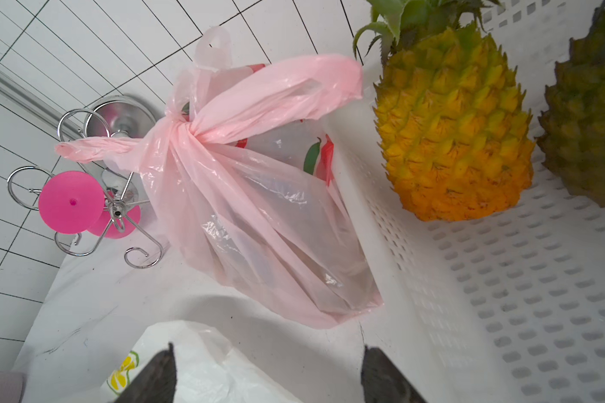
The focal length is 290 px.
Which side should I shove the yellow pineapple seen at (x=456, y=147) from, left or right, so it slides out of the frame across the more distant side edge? right
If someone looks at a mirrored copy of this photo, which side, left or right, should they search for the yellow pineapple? left
